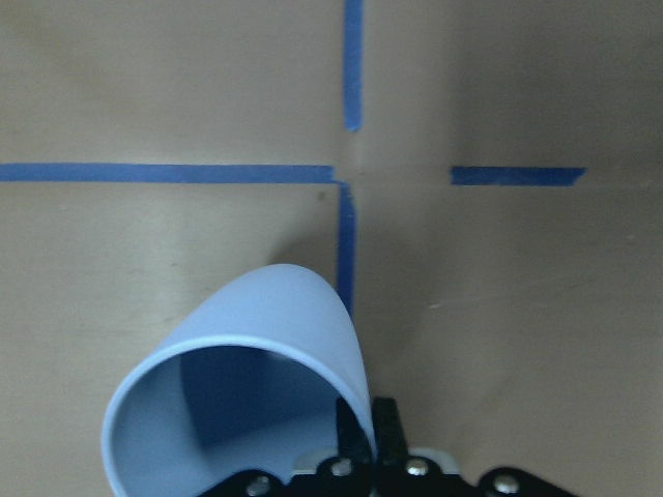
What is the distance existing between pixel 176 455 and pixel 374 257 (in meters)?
0.143

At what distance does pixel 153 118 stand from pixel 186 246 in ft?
0.233

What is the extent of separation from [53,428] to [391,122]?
26.7 cm

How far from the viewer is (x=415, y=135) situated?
258 mm

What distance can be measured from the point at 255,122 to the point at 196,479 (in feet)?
0.567

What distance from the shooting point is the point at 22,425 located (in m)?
0.285

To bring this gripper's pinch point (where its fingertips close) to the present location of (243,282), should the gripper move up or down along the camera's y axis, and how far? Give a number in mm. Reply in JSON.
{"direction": "up", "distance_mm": 43}

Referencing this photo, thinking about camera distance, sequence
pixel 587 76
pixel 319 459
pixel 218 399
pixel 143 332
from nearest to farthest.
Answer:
pixel 319 459
pixel 218 399
pixel 587 76
pixel 143 332

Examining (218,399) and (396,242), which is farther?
(396,242)

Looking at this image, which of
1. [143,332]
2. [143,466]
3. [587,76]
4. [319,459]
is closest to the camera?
[319,459]

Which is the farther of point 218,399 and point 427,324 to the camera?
point 427,324

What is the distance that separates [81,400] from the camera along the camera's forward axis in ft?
0.928

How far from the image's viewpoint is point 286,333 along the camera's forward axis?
0.148m

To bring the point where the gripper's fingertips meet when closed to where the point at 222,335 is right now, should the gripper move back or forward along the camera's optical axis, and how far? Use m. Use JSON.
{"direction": "back", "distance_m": 0.020}

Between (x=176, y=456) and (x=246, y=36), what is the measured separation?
0.200 meters

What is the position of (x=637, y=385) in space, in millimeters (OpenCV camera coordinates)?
(179, 82, 283)

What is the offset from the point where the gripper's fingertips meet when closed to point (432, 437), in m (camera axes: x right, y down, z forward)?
(0.046, 0.056, 0.128)

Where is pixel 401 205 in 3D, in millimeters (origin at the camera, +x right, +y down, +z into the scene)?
(36, -23, 264)

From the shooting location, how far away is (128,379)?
14.1 cm

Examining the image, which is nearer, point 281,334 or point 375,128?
point 281,334

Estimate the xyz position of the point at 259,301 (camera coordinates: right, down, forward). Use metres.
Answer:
(-0.028, 0.020, 0.173)

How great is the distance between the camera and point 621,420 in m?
0.287

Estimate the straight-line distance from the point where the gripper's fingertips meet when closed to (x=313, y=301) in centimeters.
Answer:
5.7

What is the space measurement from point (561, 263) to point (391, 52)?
0.492 feet

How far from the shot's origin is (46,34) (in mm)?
248

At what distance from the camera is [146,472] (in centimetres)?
15.8

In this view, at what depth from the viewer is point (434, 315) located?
0.903 feet
